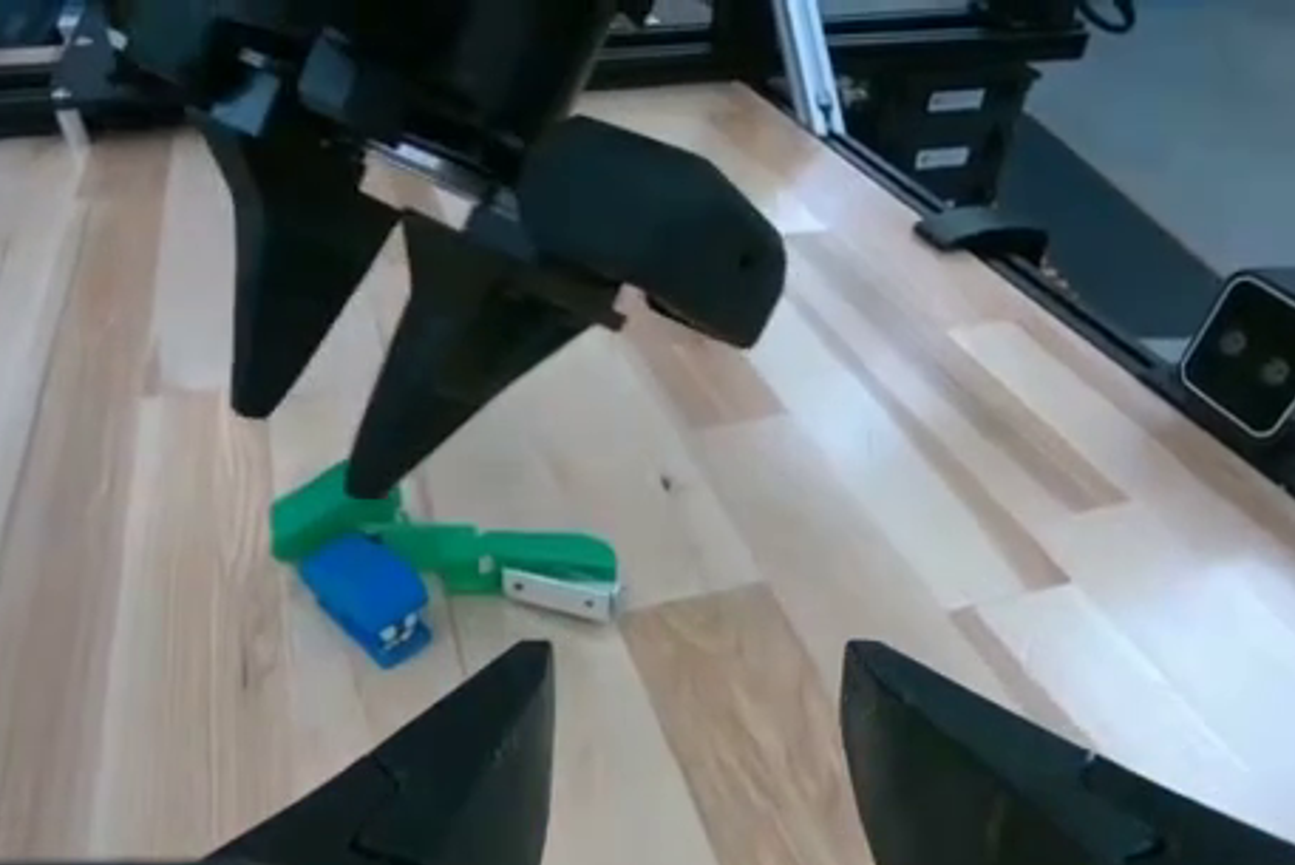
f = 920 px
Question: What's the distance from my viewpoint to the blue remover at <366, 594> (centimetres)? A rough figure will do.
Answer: Depth: 23 centimetres.

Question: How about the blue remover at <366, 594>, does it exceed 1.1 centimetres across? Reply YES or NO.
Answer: YES

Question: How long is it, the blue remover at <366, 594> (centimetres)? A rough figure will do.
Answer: Around 4 centimetres, longest side.

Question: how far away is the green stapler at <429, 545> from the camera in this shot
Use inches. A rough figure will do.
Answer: Approximately 10 inches.

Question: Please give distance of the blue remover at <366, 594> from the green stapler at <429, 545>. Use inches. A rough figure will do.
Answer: Somewhere around 1 inch.

